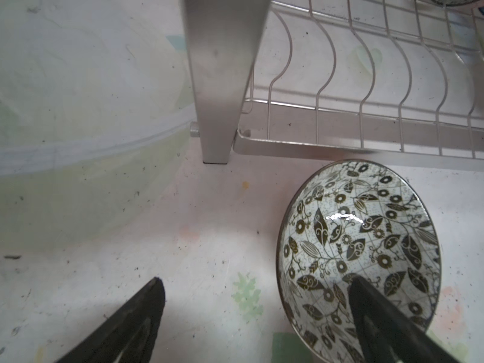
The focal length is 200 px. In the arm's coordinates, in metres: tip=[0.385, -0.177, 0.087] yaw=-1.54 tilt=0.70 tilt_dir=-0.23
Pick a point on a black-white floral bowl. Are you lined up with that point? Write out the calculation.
Black-white floral bowl: pixel (357, 227)
Going straight down, the gripper lands at: (237, 262)
Gap right in the picture ≈ 0.102 m
Gap up in the picture ≈ 0.024 m
Picture right, in the arm's axes = (cos(yaw), sin(yaw)) = (cos(-1.54), sin(-1.54)) = (0.031, -1.000)
Picture up, in the arm's axes = (-sin(yaw), cos(yaw)) = (1.000, 0.031)
Move = gap right × picture right + gap up × picture up = 0.102 × (0.031, -1.000) + 0.024 × (1.000, 0.031) = (0.027, -0.101) m
Goal = tip + move = (0.385, -0.177) + (0.027, -0.101) = (0.412, -0.278) m
Distance to move = √(0.027² + (-0.101)²) = 0.105 m
Lined up (within 0.02 m)? 0.105 ≥ 0.02, so no
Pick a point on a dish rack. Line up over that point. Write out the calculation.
Dish rack: pixel (369, 80)
Going straight down, the gripper lands at: (237, 262)
Gap right in the picture ≈ 0.140 m
Gap up in the picture ≈ 0.169 m
Picture right, in the arm's axes = (cos(yaw), sin(yaw)) = (cos(-1.54), sin(-1.54)) = (0.031, -1.000)
Picture up, in the arm's axes = (-sin(yaw), cos(yaw)) = (1.000, 0.031)
Move = gap right × picture right + gap up × picture up = 0.140 × (0.031, -1.000) + 0.169 × (1.000, 0.031) = (0.173, -0.135) m
Goal = tip + move = (0.385, -0.177) + (0.173, -0.135) = (0.558, -0.312) m
Distance to move = √(0.173² + (-0.135)²) = 0.219 m
Lined up already (within 0.02 m)? 0.219 ≥ 0.02, so no
